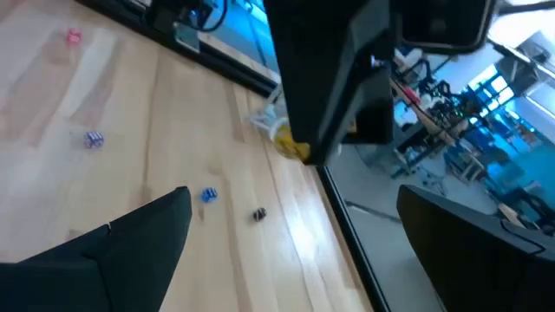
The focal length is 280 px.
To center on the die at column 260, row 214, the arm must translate left.
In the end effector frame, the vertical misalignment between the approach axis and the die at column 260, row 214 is 15.9 cm down.
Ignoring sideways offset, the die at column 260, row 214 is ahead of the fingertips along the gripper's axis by 24.2 cm.
